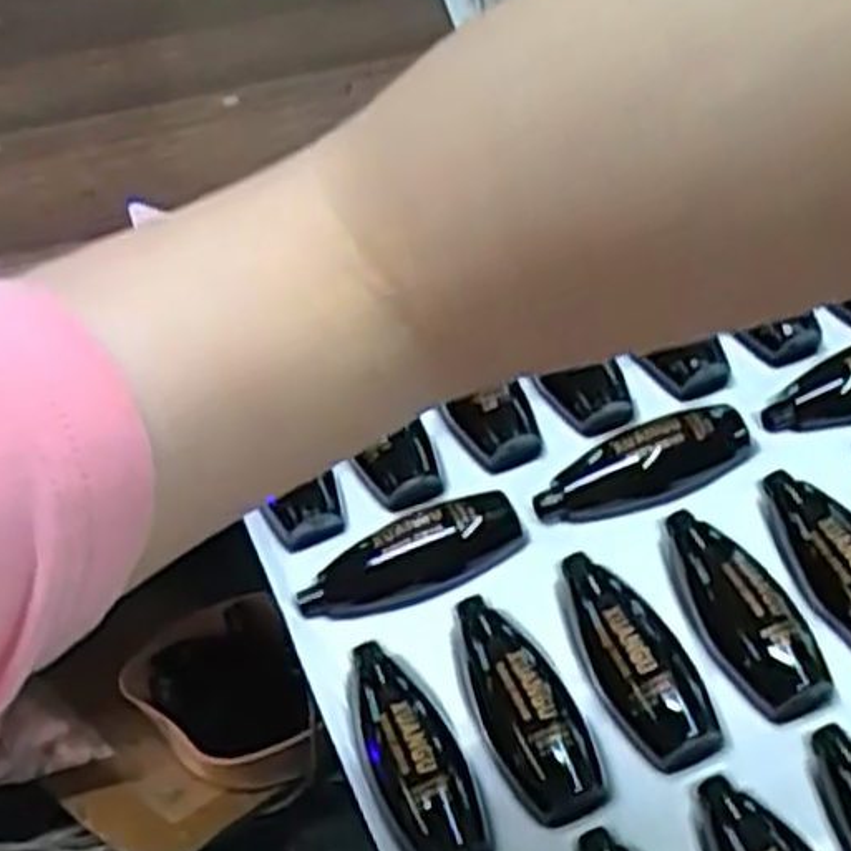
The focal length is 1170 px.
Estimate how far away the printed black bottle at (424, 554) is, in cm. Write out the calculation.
Endpoints: (298, 611), (517, 513)
Actual size ~ 10.6 cm
Size in the image = sqrt((517 - 298)**2 + (611 - 513)**2) = 240 px
Distance from the camera = focal length * actual size / size in the image = 1170 * 10.6 / 240 = 51.7 cm
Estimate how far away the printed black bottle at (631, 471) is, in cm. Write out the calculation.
Endpoints: (533, 504), (750, 432)
Actual size ~ 10.4 cm
Size in the image = sqrt((750 - 533)**2 + (504 - 432)**2) = 229 px
Distance from the camera = focal length * actual size / size in the image = 1170 * 10.4 / 229 = 53.1 cm
